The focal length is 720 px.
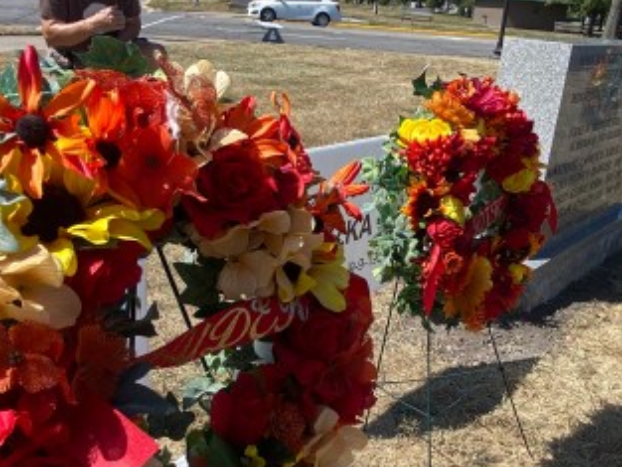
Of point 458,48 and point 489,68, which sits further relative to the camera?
point 458,48

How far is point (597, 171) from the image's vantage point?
5794mm

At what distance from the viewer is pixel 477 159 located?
2709mm

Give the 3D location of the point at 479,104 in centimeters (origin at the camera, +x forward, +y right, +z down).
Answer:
(285, 67, -50)

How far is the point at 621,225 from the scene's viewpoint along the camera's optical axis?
6.23m

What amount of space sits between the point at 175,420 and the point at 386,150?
72.8 inches

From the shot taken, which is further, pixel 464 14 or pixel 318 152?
pixel 464 14

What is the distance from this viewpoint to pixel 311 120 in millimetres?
9739

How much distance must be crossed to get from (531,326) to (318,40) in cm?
1817

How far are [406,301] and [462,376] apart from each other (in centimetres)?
131

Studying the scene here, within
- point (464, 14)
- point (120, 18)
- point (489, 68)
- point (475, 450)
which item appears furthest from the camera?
point (464, 14)

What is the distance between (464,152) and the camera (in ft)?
8.81

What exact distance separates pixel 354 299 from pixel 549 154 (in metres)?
3.91

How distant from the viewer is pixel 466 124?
2.78 meters

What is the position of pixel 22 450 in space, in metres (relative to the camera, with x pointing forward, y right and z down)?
(0.96, -0.39, 0.29)

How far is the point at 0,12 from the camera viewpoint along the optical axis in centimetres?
2240

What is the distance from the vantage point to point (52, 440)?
0.96 m

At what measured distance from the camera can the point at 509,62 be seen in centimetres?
498

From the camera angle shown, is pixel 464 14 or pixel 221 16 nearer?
pixel 221 16

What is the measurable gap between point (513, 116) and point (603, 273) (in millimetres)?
3349

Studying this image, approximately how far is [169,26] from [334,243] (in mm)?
23239

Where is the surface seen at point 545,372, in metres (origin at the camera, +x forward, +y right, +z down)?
(4.10, 1.39, 0.82)

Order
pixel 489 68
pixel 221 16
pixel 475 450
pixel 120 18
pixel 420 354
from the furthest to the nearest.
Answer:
1. pixel 221 16
2. pixel 489 68
3. pixel 420 354
4. pixel 475 450
5. pixel 120 18
